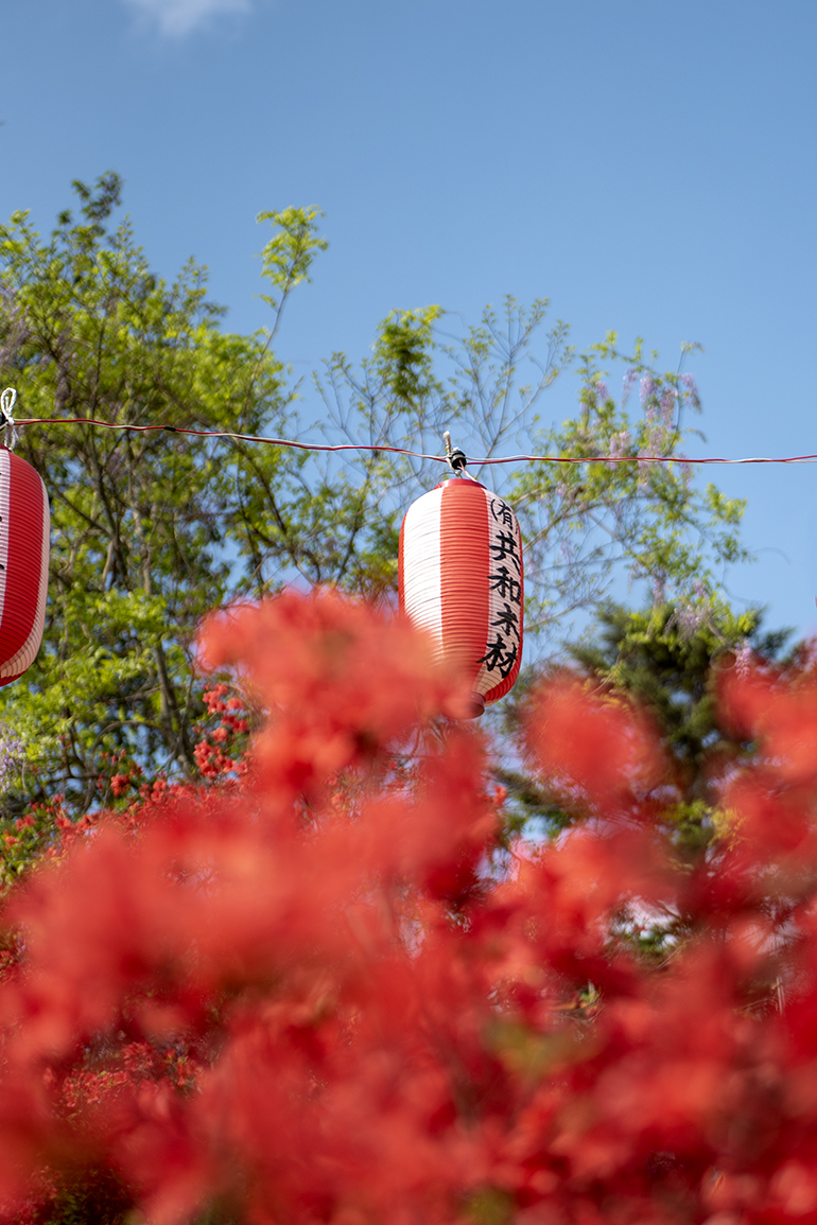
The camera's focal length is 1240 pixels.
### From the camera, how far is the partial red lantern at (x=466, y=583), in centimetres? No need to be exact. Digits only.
246

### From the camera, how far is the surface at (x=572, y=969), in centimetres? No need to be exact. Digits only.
148

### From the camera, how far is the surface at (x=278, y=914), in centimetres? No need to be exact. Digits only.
140

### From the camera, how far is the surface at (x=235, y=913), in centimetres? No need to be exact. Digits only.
141

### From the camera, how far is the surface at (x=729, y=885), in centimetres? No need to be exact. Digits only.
152

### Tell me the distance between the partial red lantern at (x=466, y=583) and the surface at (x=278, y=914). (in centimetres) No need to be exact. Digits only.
116

